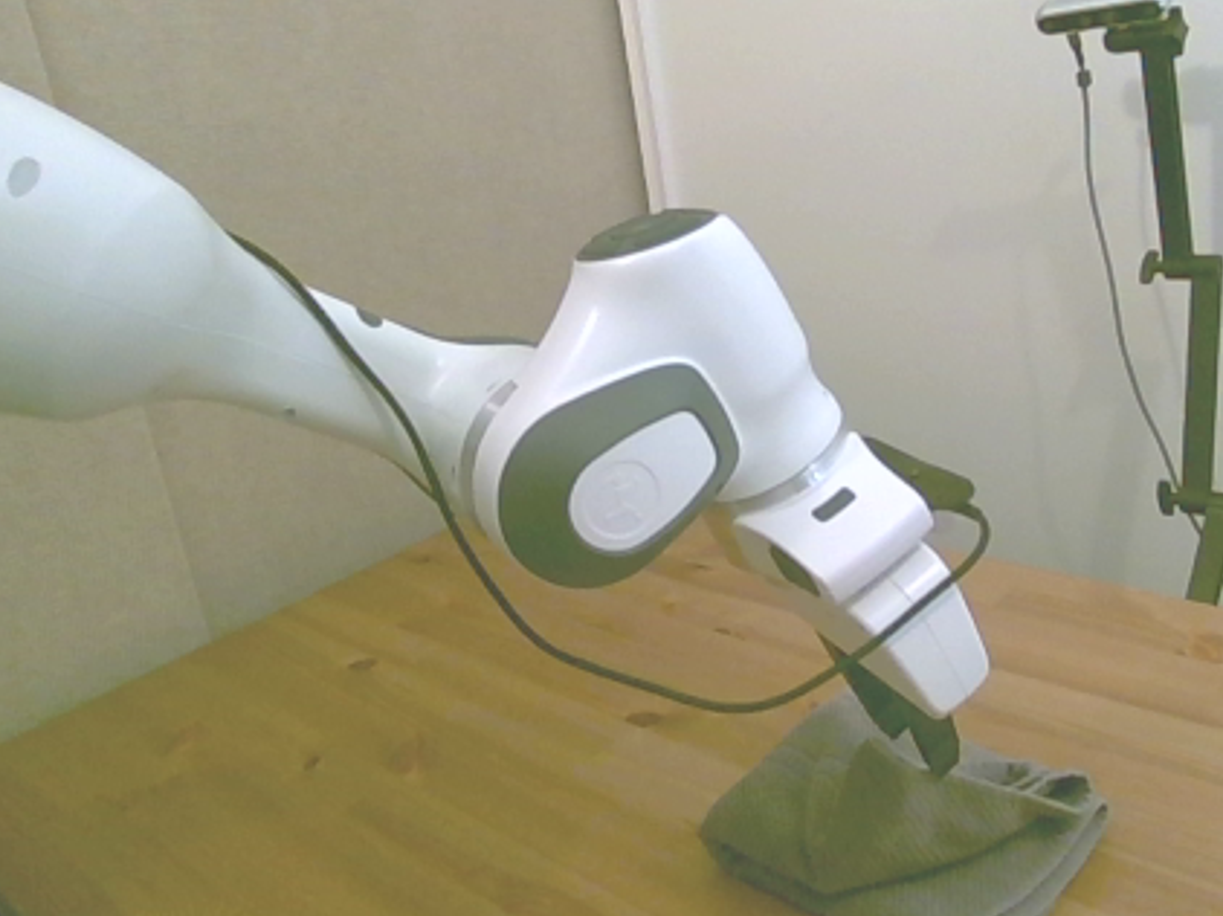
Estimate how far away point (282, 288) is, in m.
0.51
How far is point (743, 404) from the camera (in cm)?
51.3
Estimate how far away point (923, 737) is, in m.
0.61
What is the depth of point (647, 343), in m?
0.49
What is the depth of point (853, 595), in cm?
50.5
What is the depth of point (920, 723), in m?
0.60
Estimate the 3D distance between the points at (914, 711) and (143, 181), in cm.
43.7
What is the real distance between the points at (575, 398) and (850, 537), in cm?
13.9
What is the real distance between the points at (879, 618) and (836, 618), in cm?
7.2
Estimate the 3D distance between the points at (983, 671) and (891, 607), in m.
0.06
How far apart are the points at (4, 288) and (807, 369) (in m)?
0.32
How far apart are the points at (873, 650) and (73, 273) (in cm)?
37.4
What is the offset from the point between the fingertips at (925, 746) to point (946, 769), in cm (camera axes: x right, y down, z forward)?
0.7, 0.4, -2.5
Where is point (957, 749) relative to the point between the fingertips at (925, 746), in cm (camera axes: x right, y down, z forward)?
1.3, -0.7, -2.5
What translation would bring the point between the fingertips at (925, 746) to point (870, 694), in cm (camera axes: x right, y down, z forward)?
-3.2, -3.0, -0.2
